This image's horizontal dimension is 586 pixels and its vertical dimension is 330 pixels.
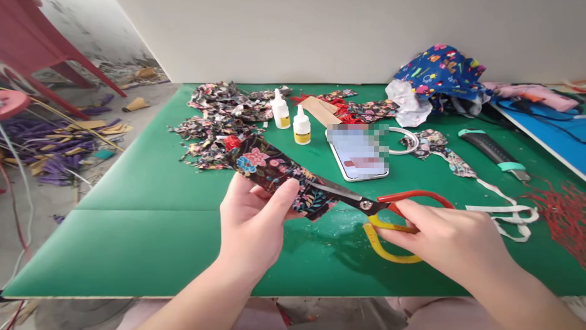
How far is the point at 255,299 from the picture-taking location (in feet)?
1.029

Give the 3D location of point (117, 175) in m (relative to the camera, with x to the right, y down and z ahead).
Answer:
(-0.283, 0.023, 0.358)

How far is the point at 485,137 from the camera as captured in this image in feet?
1.106

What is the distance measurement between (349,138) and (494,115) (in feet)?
1.195

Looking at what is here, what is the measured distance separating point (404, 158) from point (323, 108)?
0.731 feet

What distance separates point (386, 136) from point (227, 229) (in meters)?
0.347

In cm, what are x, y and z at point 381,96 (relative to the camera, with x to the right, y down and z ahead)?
(22.0, -22.2, 47.0)

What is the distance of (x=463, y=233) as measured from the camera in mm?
131

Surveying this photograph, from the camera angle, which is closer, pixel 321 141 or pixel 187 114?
pixel 321 141

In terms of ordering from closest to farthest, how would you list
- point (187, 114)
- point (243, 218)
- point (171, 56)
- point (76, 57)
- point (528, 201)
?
1. point (243, 218)
2. point (528, 201)
3. point (187, 114)
4. point (171, 56)
5. point (76, 57)

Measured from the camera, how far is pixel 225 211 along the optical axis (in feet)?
0.533

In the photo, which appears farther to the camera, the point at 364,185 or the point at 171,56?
the point at 171,56

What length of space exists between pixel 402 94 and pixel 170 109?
0.510 meters

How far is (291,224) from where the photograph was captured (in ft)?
0.888

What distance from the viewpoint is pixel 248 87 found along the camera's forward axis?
1.743ft

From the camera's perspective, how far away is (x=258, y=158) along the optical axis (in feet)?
0.546

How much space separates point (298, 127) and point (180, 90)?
0.374m

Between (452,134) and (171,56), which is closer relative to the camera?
(452,134)

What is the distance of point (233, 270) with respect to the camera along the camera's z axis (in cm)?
14.9

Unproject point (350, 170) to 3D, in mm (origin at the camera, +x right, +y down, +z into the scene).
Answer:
(98, 12, 319)

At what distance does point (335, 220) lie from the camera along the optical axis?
0.875ft

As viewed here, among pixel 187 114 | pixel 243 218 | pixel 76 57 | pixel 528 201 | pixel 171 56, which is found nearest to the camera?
pixel 243 218

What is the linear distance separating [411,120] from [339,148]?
0.190m
